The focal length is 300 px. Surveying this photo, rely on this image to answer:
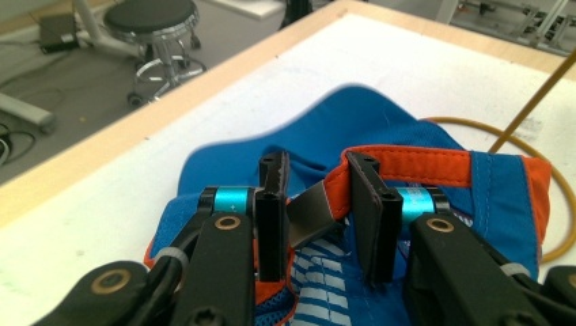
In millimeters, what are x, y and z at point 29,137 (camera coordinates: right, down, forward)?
(-1057, -103, 1194)

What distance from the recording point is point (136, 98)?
4.213ft

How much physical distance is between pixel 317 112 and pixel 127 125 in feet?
0.721

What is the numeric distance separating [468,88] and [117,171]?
39.5cm

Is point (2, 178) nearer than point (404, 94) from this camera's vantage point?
No

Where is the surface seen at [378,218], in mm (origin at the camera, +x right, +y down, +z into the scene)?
(22, 14, 73)

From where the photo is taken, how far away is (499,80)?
369mm

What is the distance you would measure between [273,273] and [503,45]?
55.1cm

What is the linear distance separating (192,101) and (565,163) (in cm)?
39.5

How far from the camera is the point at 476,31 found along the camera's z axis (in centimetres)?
171.6

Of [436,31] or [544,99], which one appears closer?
[544,99]

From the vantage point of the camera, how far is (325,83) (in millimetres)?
357

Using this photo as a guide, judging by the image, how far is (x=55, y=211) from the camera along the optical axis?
0.234 metres

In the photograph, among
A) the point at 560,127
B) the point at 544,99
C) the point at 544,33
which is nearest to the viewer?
the point at 560,127

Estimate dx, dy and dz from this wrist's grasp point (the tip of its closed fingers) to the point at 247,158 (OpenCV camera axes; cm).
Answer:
(-4.3, -1.1, 12.9)

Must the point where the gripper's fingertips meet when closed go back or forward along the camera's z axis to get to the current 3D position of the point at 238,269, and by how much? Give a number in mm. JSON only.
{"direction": "back", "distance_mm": 58}

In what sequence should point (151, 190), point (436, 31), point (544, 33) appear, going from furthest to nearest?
point (544, 33), point (436, 31), point (151, 190)

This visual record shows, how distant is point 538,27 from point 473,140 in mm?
2011

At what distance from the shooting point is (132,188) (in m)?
0.250

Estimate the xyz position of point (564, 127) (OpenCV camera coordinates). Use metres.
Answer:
(0.295, -0.038, 0.312)

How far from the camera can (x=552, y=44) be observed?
5.269 feet

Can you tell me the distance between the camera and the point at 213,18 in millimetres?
1920

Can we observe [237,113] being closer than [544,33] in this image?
Yes

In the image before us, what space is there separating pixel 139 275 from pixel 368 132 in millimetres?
210

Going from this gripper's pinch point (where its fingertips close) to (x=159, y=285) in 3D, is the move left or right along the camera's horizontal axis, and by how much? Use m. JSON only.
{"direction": "left", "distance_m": 0.035}

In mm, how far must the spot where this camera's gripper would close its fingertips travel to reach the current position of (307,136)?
141

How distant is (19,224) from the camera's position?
0.226 m
